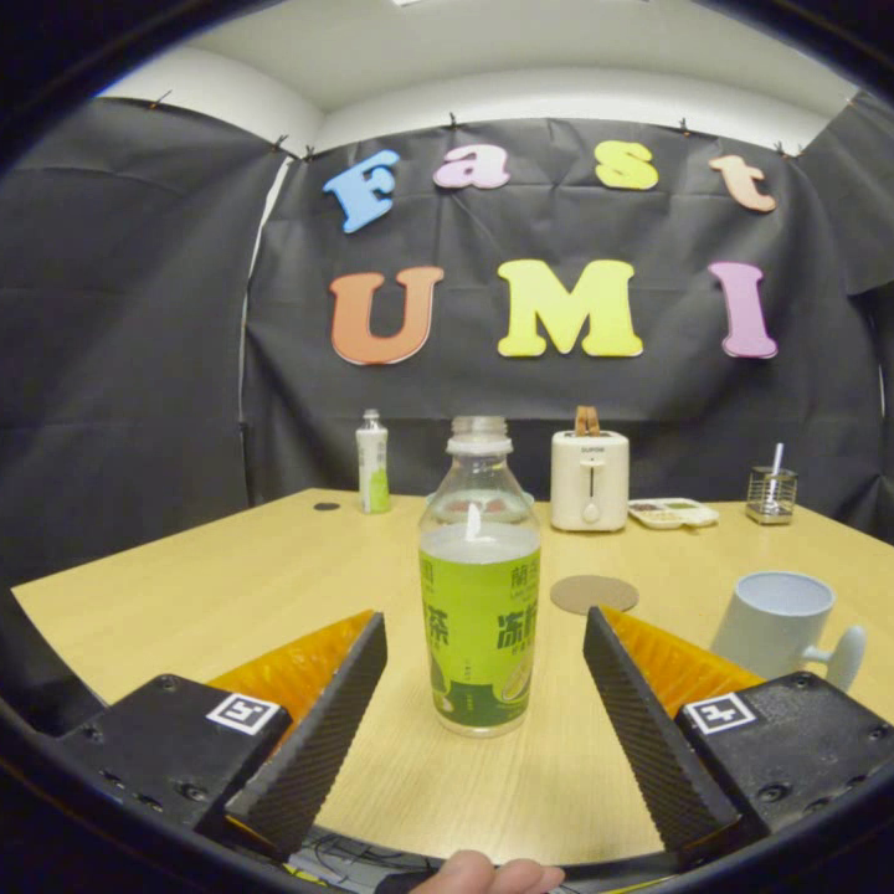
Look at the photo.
breadth of the bottle seen at (477,523) (cm): 4.9
the cup seen at (754,637) depth estimate (cm): 16.6
